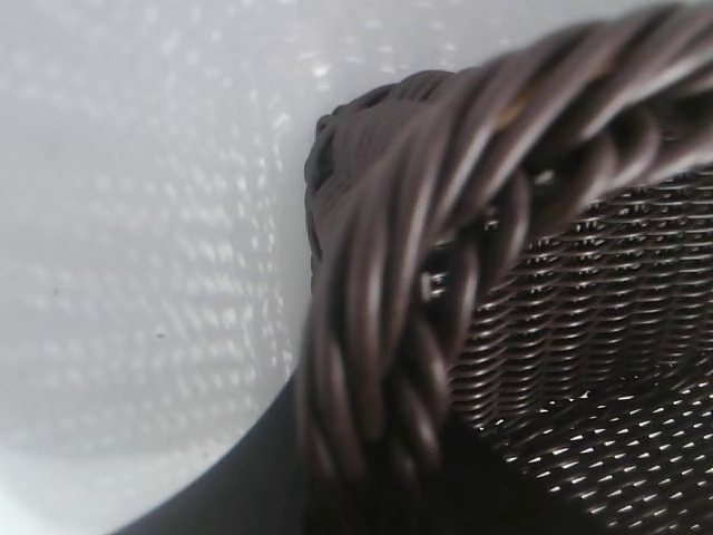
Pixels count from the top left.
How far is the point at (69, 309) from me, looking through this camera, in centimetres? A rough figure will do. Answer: 16
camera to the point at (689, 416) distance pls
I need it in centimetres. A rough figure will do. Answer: 23
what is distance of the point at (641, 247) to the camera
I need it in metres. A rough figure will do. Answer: 0.21
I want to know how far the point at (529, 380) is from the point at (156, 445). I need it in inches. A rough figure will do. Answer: 5
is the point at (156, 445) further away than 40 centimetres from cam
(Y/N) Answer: N
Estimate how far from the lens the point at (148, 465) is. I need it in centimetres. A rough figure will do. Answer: 19
